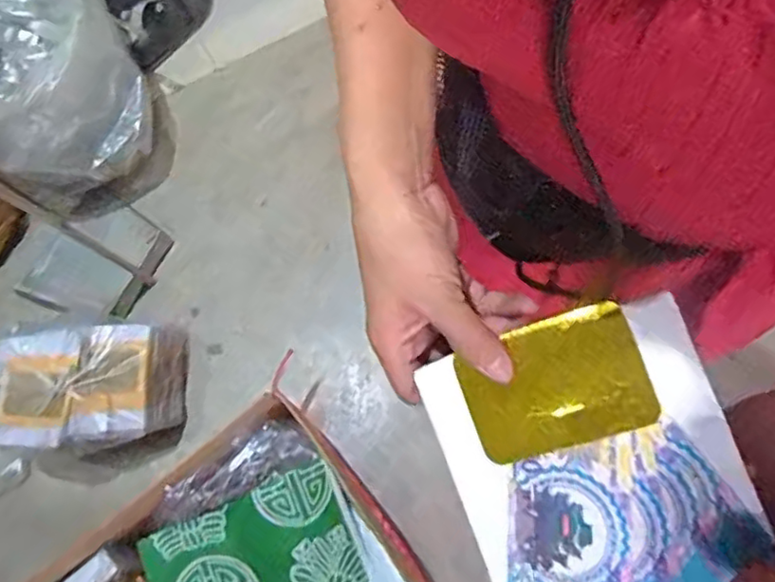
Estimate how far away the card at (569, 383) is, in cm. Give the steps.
Opposite edges: (470, 415), (641, 356)
True span ~ 9.6 cm
Span in the image = sqrt((641 - 470)**2 + (415 - 356)**2) = 181 px
Focal length ~ 630 px
Depth = focal length * true span / span in the image = 630 * 9.6 / 181 = 33.4 cm
